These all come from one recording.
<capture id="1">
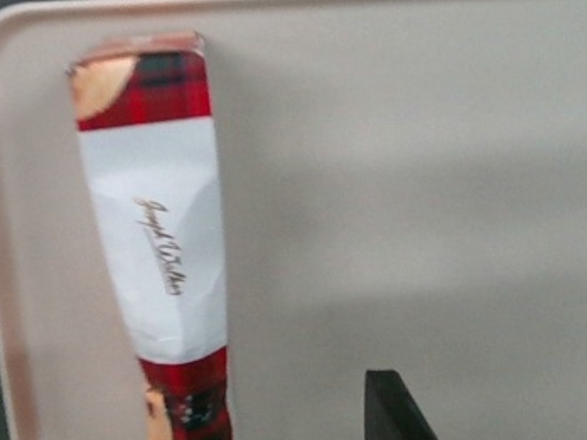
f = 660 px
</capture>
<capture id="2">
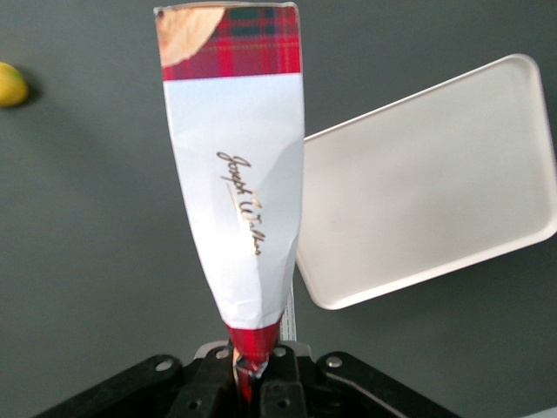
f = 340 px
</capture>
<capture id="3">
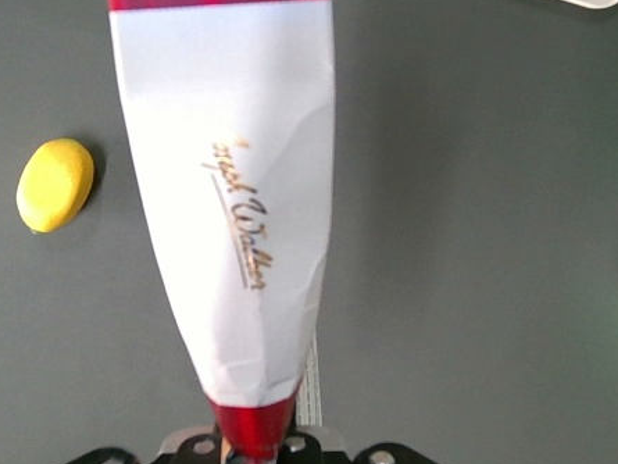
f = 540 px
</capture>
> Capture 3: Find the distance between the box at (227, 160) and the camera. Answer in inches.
It's 3.9 in away.
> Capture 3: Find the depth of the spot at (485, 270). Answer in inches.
I'd say 21.2 in.
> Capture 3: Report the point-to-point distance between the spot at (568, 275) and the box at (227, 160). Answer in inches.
21.0 in
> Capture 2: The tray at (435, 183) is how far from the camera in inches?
Depth: 19.0 in.
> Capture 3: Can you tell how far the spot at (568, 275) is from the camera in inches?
The camera is 21.7 in from the spot at (568, 275).
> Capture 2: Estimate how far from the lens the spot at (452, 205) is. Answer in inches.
It's 19.4 in away.
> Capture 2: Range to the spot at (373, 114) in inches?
It's roughly 17.9 in from the lens.
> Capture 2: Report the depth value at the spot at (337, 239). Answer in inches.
20.0 in or so.
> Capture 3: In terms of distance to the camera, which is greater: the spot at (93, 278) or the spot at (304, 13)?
I'd go with the spot at (93, 278).
